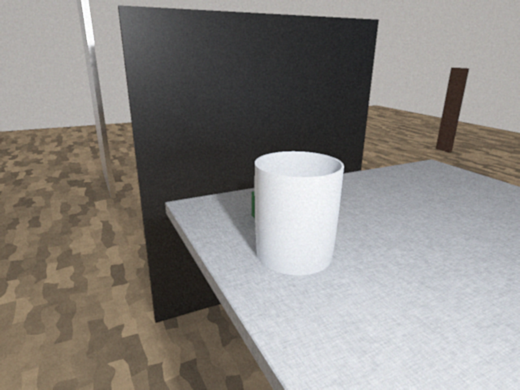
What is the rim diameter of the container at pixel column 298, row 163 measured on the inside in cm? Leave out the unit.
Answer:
13.4
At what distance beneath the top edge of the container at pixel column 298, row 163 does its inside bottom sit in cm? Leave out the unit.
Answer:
15.7
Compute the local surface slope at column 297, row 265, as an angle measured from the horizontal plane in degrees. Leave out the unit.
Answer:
87
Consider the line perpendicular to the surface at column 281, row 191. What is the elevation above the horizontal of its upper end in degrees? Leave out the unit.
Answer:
0
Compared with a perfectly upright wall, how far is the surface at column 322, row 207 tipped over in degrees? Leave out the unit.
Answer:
1
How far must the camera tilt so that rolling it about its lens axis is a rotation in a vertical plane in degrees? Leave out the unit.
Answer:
22
